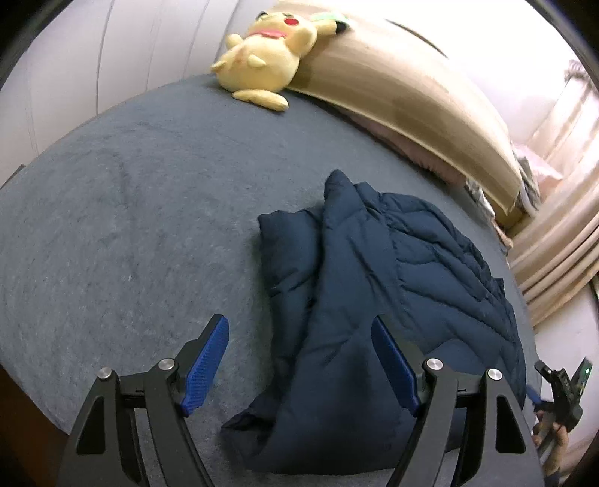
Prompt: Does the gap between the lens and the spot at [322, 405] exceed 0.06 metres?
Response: Yes

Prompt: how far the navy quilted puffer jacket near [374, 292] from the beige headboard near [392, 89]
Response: Around 0.599 metres

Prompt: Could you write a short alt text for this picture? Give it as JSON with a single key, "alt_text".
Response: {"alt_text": "Two black grippers with blue pads over a grey bed, with a dark navy quilted garment and a yellow plush toy on it"}

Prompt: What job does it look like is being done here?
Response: Folding a dark quilted garment on a bed

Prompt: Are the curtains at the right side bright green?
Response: No, the curtains are beige.

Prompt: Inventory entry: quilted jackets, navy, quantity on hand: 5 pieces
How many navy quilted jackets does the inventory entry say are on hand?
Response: The entry lists 5 pieces on hand.

